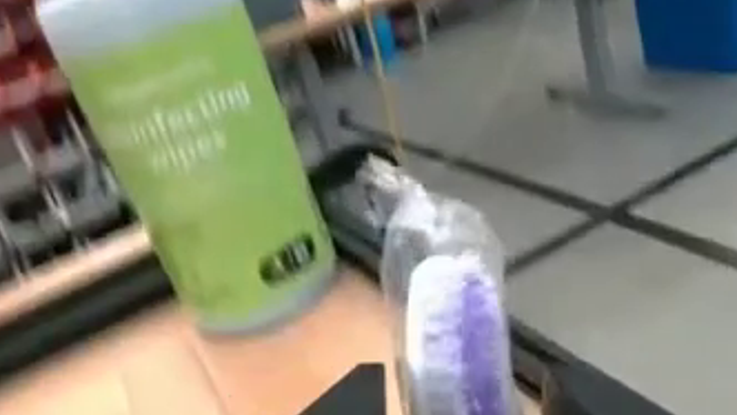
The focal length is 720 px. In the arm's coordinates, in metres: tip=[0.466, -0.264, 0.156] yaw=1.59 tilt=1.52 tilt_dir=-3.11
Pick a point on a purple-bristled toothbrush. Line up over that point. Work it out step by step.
Purple-bristled toothbrush: pixel (458, 322)
Spot straight below the gripper: (462, 389)
Error right in the image ≈ 0.002 m
Error up in the image ≈ 0.003 m
Image right, in the arm's axes = (cos(yaw), sin(yaw)) = (cos(1.59), sin(1.59)) = (-0.019, 1.000)
Image up, in the arm's axes = (-sin(yaw), cos(yaw)) = (-1.000, -0.019)
Move = error right × image right + error up × image up = 0.002 × (-0.019, 1.000) + 0.003 × (-1.000, -0.019) = (-0.003, 0.002) m
Goal = tip + move = (0.466, -0.264) + (-0.003, 0.002) = (0.463, -0.262) m
Length of the move = √((-0.003)² + 0.002²) = 0.004 m
Already lined up (within 0.02 m)? 0.004 < 0.02, so yes
